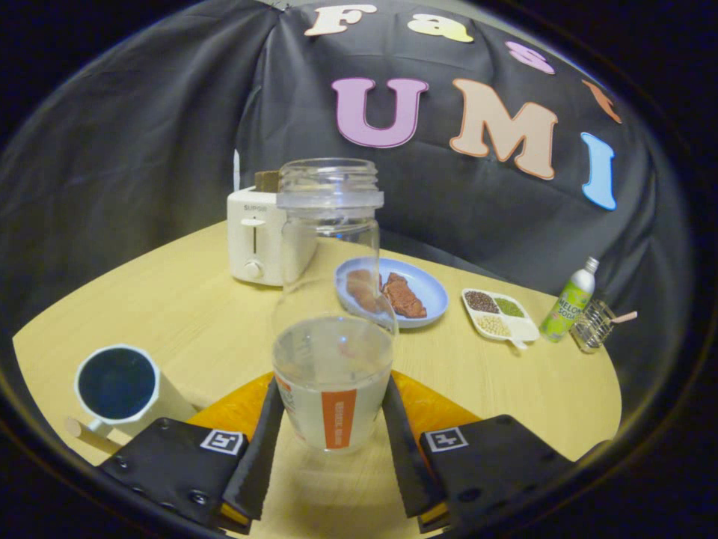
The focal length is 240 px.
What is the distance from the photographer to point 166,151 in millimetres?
466

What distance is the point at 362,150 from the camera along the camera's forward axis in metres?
0.672

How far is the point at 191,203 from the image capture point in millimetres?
648

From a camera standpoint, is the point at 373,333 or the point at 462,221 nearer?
the point at 373,333

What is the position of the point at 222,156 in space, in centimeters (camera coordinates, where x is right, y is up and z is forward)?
(-47.0, 47.2, 68.0)

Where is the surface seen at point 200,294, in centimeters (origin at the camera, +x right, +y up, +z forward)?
(-27.6, -4.8, 36.0)

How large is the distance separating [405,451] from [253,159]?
98.8 cm

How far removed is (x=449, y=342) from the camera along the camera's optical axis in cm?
33.3

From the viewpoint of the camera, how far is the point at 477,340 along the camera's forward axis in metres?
0.342

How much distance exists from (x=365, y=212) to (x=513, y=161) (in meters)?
0.702

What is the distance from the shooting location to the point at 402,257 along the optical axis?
2.071 feet

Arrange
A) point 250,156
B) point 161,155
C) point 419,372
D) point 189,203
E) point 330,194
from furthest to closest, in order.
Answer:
point 250,156 → point 189,203 → point 161,155 → point 419,372 → point 330,194

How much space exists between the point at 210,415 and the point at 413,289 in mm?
415

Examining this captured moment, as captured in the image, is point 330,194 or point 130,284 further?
point 130,284

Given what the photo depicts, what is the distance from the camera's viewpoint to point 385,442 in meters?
0.180

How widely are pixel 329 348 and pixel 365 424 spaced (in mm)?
72

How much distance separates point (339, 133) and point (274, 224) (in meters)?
0.514

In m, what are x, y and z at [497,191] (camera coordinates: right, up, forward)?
(0.405, 0.260, 0.591)

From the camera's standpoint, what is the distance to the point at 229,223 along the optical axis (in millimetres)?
368

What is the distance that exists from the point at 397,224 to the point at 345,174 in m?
0.712

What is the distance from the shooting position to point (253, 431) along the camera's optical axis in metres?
0.071

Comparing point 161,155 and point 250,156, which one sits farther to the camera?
point 250,156

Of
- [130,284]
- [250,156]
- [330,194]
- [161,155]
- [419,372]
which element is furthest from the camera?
[250,156]
